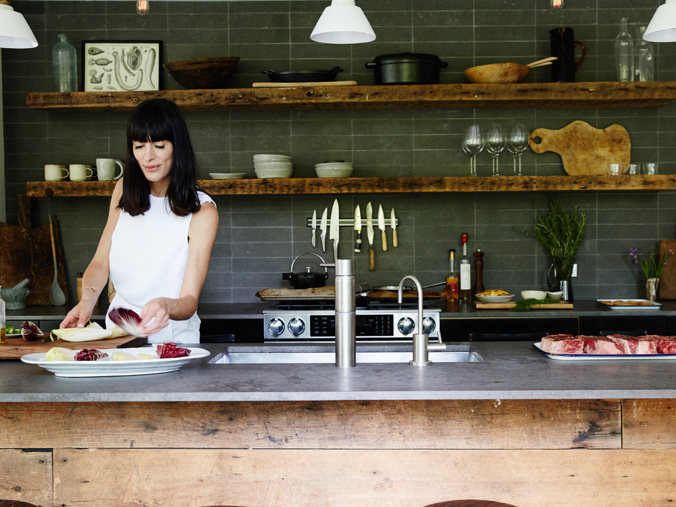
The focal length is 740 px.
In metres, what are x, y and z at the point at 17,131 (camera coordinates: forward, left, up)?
(4.38, 1.88, 0.71)

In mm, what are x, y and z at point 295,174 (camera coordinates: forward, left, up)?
(4321, 248, 458)

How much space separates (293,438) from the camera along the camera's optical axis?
6.39 feet

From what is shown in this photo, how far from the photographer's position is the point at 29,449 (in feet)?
6.50

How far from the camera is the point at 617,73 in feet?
13.7

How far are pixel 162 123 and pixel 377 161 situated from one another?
2082mm

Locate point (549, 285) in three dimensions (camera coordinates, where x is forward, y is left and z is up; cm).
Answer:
(426, -124, -19)

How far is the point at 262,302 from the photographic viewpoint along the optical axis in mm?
4289

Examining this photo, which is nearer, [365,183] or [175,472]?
[175,472]

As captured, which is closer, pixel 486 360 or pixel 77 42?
pixel 486 360

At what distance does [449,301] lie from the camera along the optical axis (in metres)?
4.08

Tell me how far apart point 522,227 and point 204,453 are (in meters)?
2.84

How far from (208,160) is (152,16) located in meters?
0.88

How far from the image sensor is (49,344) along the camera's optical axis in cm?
221

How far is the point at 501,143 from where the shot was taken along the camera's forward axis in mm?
4101

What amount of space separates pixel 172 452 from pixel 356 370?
0.54 metres

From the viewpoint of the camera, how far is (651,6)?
424 cm

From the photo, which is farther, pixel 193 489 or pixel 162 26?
pixel 162 26

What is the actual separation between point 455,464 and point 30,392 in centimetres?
107

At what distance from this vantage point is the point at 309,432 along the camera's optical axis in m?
1.95

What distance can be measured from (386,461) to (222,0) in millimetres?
3221
